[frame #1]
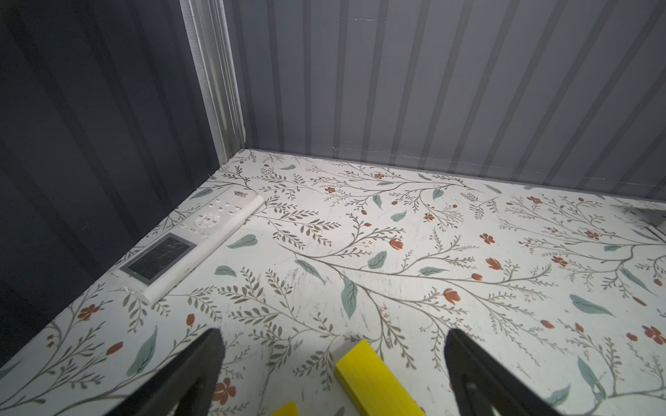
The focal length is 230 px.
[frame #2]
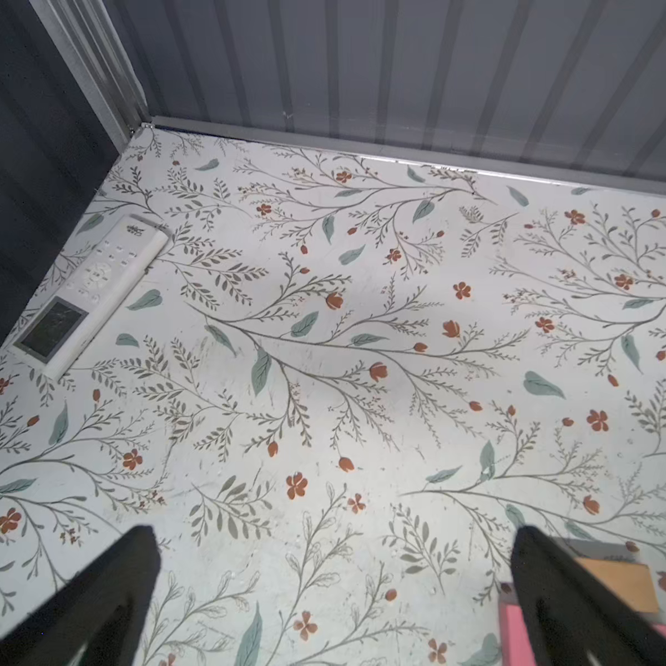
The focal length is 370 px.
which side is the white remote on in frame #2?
Left
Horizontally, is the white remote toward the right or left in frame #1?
Left
